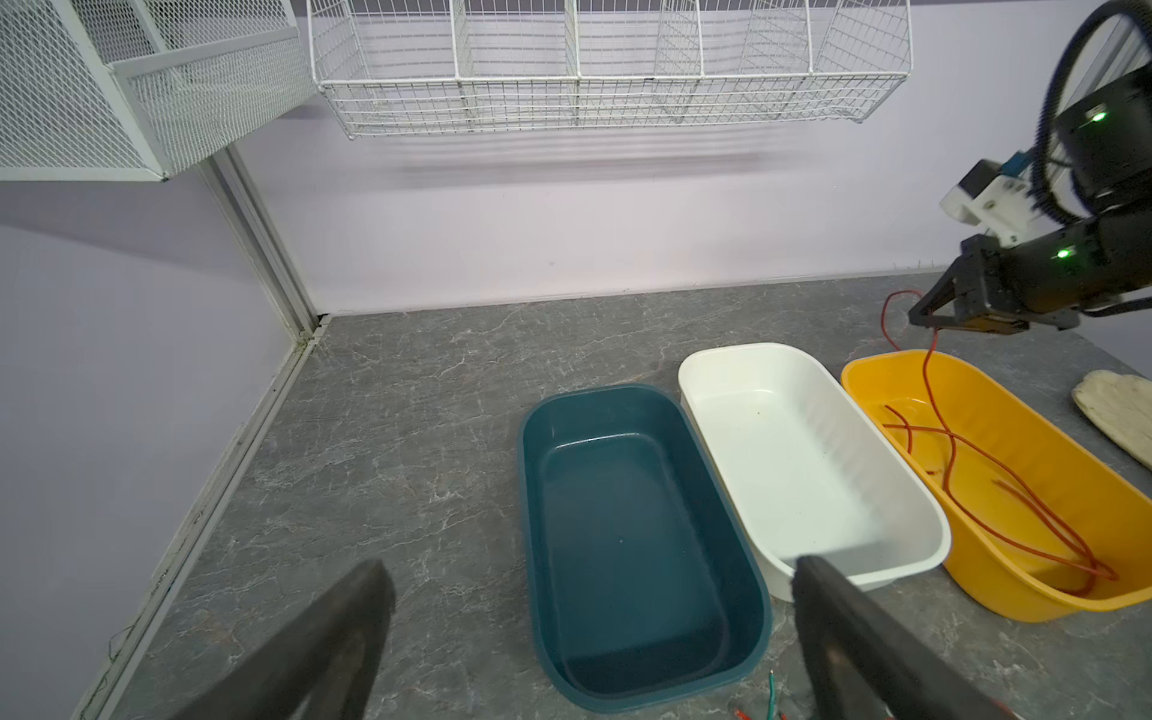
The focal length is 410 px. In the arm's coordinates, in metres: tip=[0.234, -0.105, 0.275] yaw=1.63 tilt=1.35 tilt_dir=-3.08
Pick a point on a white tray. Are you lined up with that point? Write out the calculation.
White tray: at (825, 493)
Going straight down, the gripper lands: below the picture
Error right in the picture ≈ 0.249 m
Error up in the picture ≈ 0.189 m
Picture right, in the arm's axes = (cos(yaw), sin(yaw)) = (cos(1.63), sin(1.63)) = (-0.059, 0.998)
Picture up, in the arm's axes = (-sin(yaw), cos(yaw)) = (-0.998, -0.059)
Move = error right * picture right + error up * picture up = 0.249 * (-0.059, 0.998) + 0.189 * (-0.998, -0.059) = (-0.203, 0.237) m
Goal = tip + move = (0.234, -0.105) + (-0.203, 0.237) = (0.031, 0.132) m
Length of the move = sqrt((-0.203)^2 + 0.237^2) = 0.312 m
Lined up (within 0.02 m)? 0.312 >= 0.02, so no
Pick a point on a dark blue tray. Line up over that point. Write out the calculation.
Dark blue tray: at (645, 583)
Going straight down, the gripper lands: below the picture
Error right in the picture ≈ 0.059 m
Error up in the picture ≈ 0.110 m
Picture right, in the arm's axes = (cos(yaw), sin(yaw)) = (cos(1.63), sin(1.63)) = (-0.059, 0.998)
Picture up, in the arm's axes = (-sin(yaw), cos(yaw)) = (-0.998, -0.059)
Move = error right * picture right + error up * picture up = 0.059 * (-0.059, 0.998) + 0.110 * (-0.998, -0.059) = (-0.113, 0.052) m
Goal = tip + move = (0.234, -0.105) + (-0.113, 0.052) = (0.121, -0.053) m
Length of the move = sqrt((-0.113)^2 + 0.052^2) = 0.124 m
Lined up before moving (within 0.02 m)? 0.124 >= 0.02, so no
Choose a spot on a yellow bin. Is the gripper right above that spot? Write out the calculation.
Yellow bin: at (1014, 581)
Going straight down, the gripper lands: below the picture
Error right in the picture ≈ 0.321 m
Error up in the picture ≈ 0.088 m
Picture right, in the arm's axes = (cos(yaw), sin(yaw)) = (cos(1.63), sin(1.63)) = (-0.059, 0.998)
Picture up, in the arm's axes = (-sin(yaw), cos(yaw)) = (-0.998, -0.059)
Move = error right * picture right + error up * picture up = 0.321 * (-0.059, 0.998) + 0.088 * (-0.998, -0.059) = (-0.107, 0.315) m
Goal = tip + move = (0.234, -0.105) + (-0.107, 0.315) = (0.127, 0.210) m
Length of the move = sqrt((-0.107)^2 + 0.315^2) = 0.333 m
Lined up (within 0.02 m)? 0.333 >= 0.02, so no
